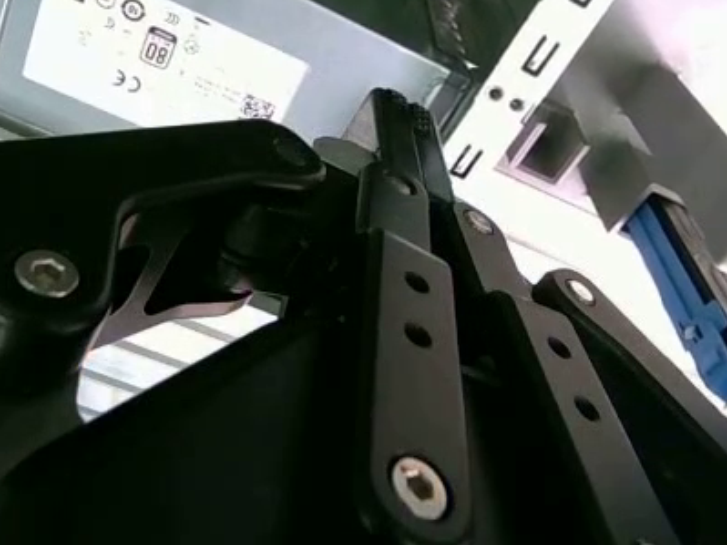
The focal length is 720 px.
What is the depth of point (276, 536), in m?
0.062
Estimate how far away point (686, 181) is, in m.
0.311
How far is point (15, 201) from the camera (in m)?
0.081
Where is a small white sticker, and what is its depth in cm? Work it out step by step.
Pixel: (115, 46)
Edge pixels: (39, 12), (275, 119)
Size in the image = sqrt((275 - 39)^2 + (119 - 12)^2) = 259 px
Real size ≈ 7.5 cm
Depth = focal length * real size / size in the image = 720 * 7.5 / 259 = 20.8 cm
